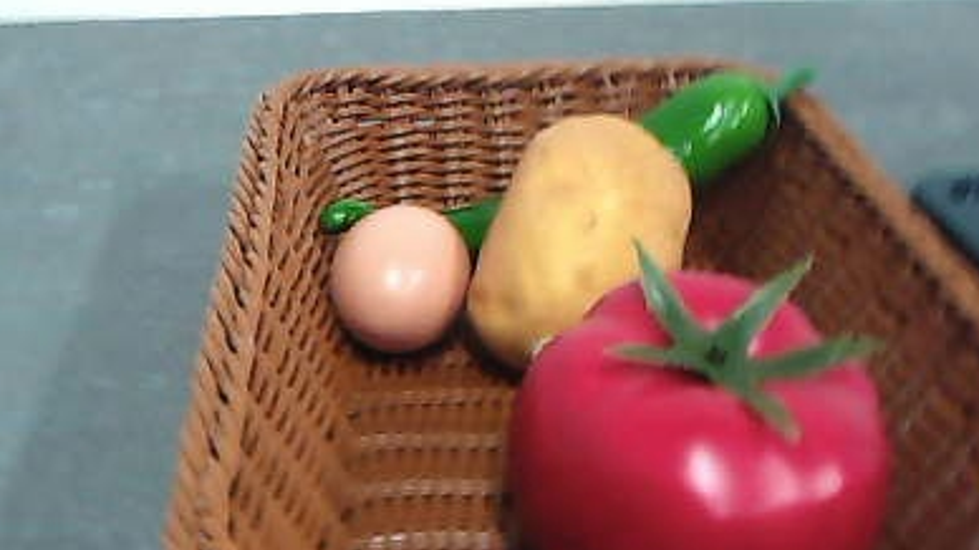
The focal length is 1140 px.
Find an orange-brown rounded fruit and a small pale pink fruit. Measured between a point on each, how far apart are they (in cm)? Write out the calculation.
Orange-brown rounded fruit: at (576, 233), depth ≈ 31.4 cm
Small pale pink fruit: at (399, 278), depth ≈ 33.8 cm
Offset in the image plane ≈ 4.8 cm
Depth offset = 33.8 − 31.4 = 2.4 cm
Total distance = √(offset in the image plane² + depth offset²) = √(4.8² + 2.4²) = 5.4 cm
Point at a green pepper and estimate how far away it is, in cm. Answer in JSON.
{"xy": [707, 122], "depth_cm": 38.7}
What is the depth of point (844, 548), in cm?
22.6
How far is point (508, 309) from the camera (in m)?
0.322
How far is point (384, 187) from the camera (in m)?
0.440
